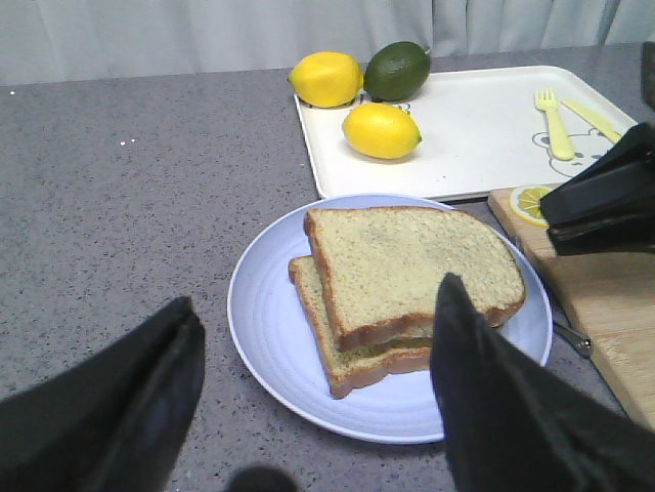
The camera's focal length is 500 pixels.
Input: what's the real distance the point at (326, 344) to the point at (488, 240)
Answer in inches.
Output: 5.6
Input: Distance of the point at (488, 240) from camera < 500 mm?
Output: Yes
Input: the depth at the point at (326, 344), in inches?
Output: 13.1
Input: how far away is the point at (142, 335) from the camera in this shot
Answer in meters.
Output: 0.090
